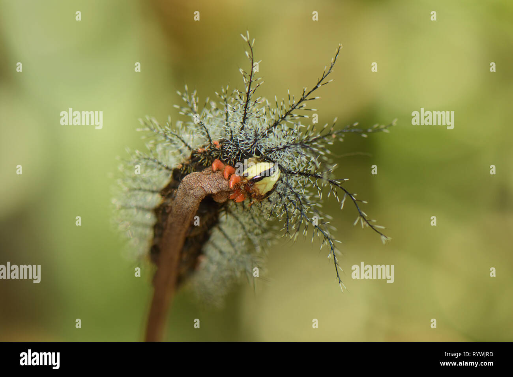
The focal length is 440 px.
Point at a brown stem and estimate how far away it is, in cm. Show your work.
Location: (176, 240)
Edges: (145, 340), (207, 167)
Span in the image = sqrt((207 - 145)**2 + (340 - 167)**2) = 184 px
Physical span ~ 2.0 cm
Depth = focal length * physical span / span in the image = 440 * 2.0 / 184 = 4.8 cm
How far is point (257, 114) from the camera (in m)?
0.048
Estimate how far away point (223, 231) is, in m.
0.053
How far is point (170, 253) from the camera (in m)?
0.051
